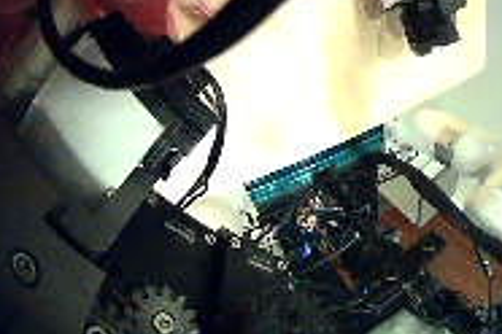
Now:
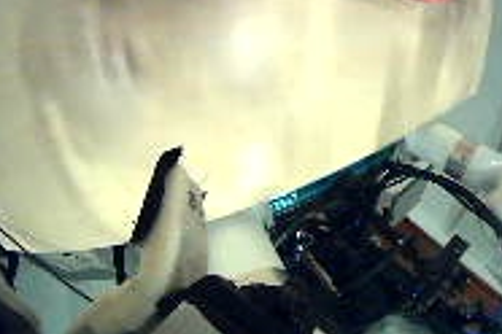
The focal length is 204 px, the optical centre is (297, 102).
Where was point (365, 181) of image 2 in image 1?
[358, 173]
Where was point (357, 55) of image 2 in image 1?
[280, 55]
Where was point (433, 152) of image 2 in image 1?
[420, 139]
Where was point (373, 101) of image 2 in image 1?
[316, 92]
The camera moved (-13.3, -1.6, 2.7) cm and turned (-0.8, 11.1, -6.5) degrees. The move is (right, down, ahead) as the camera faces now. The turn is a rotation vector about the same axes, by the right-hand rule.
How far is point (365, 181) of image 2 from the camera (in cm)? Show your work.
In image 1: (358, 173)
Lens distortion: too large to triangulate
Depth by eye ≈ 46.7 cm
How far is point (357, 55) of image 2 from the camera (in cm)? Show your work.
In image 1: (280, 55)
Lens distortion: small
Corrected for the turn = (280, 55) rotated by (0.8, -11.1, 6.5) degrees = (245, 46)
Parallax in x = 245 - 357 = -112 px
Pixels from centre = 245 - 297 = -52 px
Depth = (focal length × move right - pixels from centre × move ahead) / parallax = (204 × (-13.3) - (-52) × 2.7) / (-112) = (-2713.2 - (-140.4)) / (-112) = -2572.8 / (-112) = 23.0 cm
